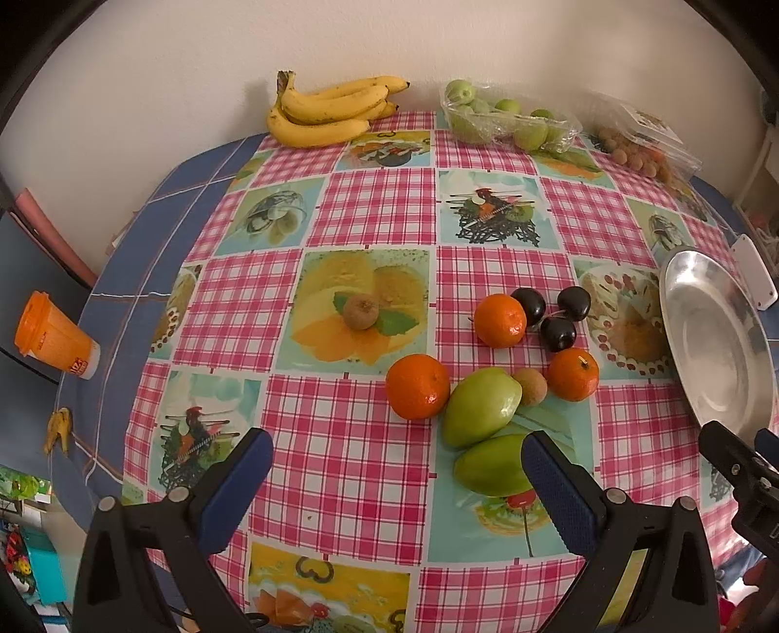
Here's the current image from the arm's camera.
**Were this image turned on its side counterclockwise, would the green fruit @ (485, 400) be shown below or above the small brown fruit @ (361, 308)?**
above

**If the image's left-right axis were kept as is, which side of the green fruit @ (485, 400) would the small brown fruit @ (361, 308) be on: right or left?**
left

